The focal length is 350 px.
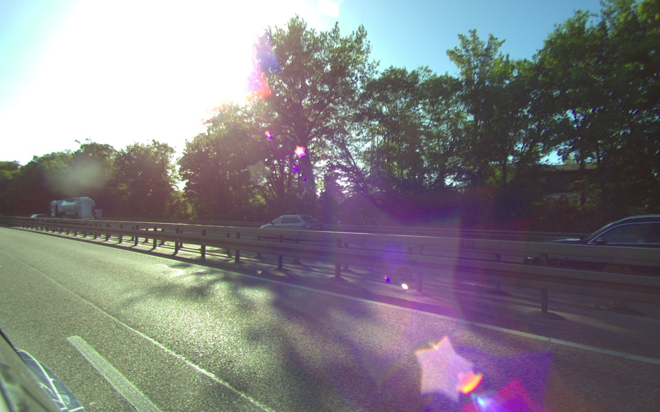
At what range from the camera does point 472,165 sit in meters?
23.5

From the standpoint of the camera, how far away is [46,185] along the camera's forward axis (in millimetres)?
76906

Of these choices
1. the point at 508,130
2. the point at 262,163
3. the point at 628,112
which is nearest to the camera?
the point at 628,112

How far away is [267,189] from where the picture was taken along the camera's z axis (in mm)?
41575

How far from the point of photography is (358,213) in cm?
2829

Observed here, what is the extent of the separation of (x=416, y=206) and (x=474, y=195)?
3.84 m

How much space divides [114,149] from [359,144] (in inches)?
2310

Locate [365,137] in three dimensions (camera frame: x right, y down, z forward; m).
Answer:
(2.93, -5.54, 28.92)

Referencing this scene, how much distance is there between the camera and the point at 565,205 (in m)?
20.9

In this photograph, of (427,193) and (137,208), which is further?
(137,208)

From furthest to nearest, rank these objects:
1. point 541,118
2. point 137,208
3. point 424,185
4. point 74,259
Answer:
point 137,208, point 424,185, point 541,118, point 74,259

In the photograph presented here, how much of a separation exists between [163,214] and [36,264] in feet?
143

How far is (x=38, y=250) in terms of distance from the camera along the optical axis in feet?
43.5

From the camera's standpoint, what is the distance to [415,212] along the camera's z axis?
24478mm

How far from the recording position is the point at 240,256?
41.8 feet

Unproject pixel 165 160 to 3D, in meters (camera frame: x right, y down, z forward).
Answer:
(-26.92, -7.32, 56.83)

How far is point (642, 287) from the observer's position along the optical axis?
420cm

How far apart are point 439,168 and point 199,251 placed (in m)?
19.2

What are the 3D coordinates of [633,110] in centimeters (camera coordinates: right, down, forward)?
(1398, -429, 1620)

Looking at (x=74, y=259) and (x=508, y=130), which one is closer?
(x=74, y=259)

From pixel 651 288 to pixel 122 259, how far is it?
11924mm

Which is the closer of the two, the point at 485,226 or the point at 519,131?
the point at 519,131

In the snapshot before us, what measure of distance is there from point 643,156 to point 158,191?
52198 millimetres
